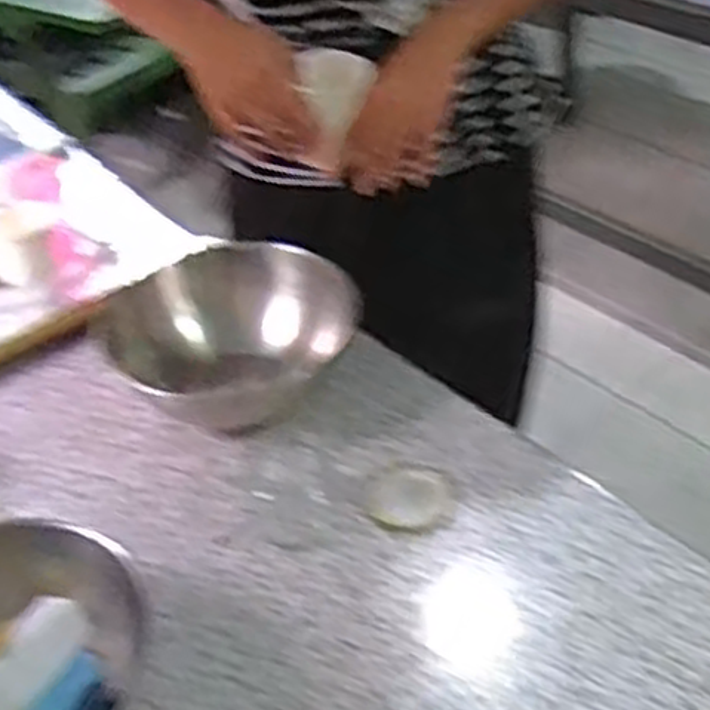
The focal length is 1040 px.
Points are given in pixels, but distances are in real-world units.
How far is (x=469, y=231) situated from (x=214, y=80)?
310 mm

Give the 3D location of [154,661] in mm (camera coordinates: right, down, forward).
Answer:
(-149, 228, 783)

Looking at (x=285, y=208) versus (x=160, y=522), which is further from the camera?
(x=285, y=208)

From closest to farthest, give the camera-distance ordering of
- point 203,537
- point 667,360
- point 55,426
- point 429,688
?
point 429,688 → point 203,537 → point 55,426 → point 667,360

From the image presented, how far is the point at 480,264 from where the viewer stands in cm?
108.6

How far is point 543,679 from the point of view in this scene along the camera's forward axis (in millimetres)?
759

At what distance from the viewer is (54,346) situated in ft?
3.539

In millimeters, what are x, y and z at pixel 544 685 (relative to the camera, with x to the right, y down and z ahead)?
(135, 235, 755)

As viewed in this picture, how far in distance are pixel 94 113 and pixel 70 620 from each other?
1605 millimetres

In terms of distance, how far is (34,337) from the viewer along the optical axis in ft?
3.480

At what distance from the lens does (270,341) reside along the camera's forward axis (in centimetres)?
100.6

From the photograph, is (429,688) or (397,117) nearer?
(429,688)

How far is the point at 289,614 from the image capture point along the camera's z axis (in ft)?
2.693

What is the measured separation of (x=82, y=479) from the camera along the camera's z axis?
95.4cm

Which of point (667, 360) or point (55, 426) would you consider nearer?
point (55, 426)

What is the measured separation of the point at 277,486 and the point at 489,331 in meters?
0.353

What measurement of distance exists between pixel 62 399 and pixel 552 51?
1.748m

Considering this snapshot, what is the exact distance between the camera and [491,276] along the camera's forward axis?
109.4cm

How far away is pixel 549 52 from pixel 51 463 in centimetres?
180.2

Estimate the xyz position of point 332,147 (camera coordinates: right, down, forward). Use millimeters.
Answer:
(-20, -184, 914)

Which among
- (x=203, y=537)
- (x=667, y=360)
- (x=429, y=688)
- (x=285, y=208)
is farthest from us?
(x=667, y=360)

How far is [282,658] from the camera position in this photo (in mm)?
790

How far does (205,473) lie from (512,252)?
397 millimetres
